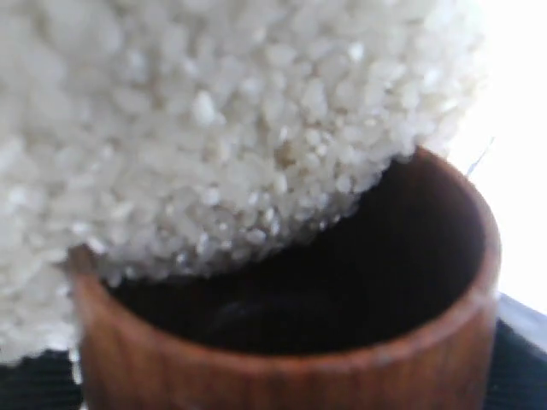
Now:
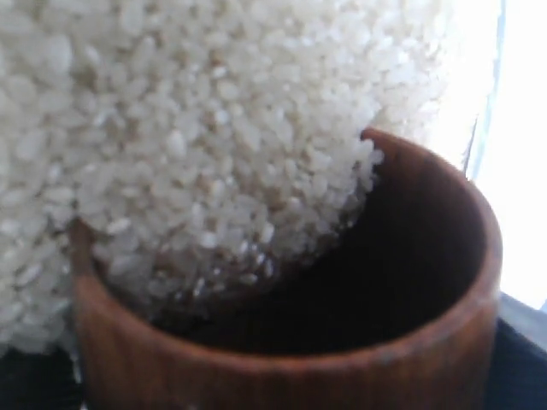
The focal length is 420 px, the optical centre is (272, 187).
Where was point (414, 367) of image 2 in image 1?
on the gripper
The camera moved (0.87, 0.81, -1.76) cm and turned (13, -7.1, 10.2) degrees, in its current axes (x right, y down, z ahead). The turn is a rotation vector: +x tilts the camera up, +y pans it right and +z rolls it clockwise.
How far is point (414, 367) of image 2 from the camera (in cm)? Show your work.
Same point in image 1: it moves with the camera, so can't triangulate
Depth ≈ 5.8 cm
